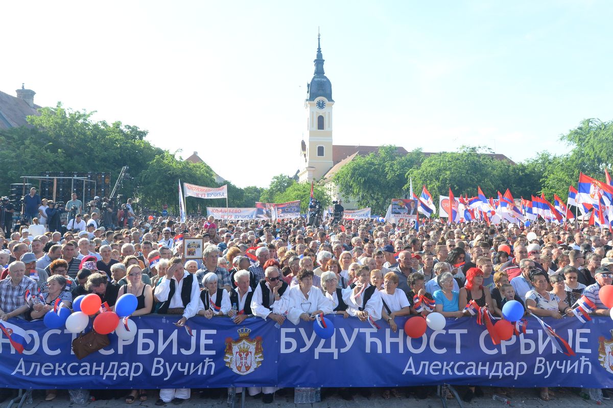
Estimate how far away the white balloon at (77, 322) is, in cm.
551.6
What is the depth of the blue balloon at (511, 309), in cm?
566.8
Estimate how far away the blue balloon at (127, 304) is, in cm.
556.2
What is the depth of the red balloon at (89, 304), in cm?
555.1
